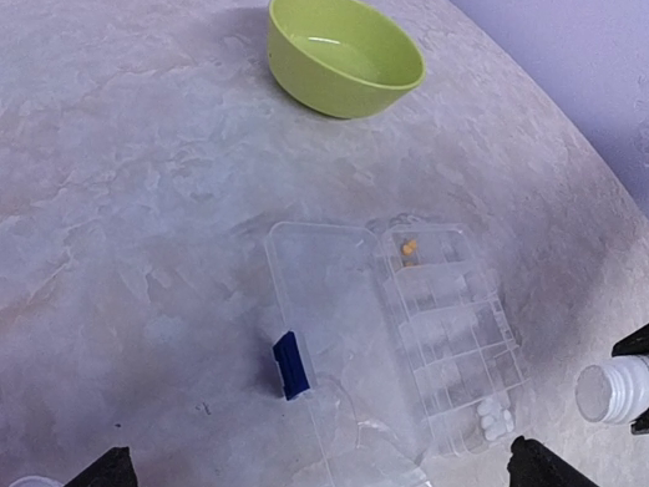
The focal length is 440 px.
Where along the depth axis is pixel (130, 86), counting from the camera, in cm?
23.7 centimetres
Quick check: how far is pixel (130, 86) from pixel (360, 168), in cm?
15.3 centimetres
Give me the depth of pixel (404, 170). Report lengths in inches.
11.6 inches
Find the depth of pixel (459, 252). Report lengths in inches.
10.8 inches
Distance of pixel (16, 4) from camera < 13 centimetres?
nope
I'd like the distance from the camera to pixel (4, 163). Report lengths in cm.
18.0 centimetres
